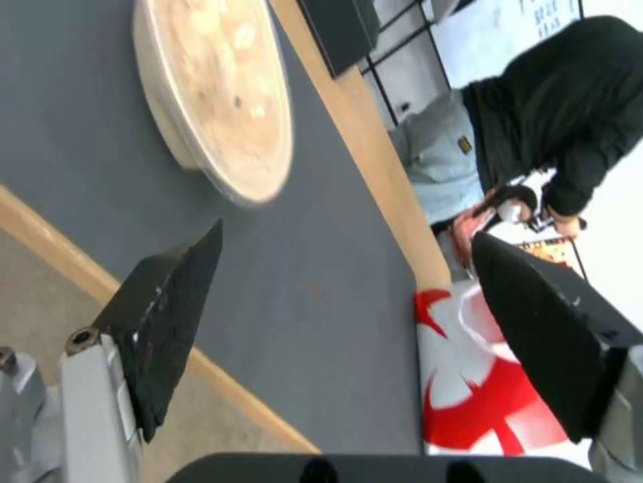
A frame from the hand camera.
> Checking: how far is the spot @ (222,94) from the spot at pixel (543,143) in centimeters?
about 118.4 centimetres
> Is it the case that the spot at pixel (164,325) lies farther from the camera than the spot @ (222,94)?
no
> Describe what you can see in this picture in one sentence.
My gripper's two dark fingers are spread over a grey tabletop with wood-coloured edges, with a pale oval container on it and a person in a black top and blue jeans in the background.
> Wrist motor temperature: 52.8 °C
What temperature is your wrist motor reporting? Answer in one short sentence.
My wrist motor is reporting 52.8 °C.
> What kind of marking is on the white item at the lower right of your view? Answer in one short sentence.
It has bold red shapes on a white background.
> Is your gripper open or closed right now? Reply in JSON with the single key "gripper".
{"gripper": "open"}
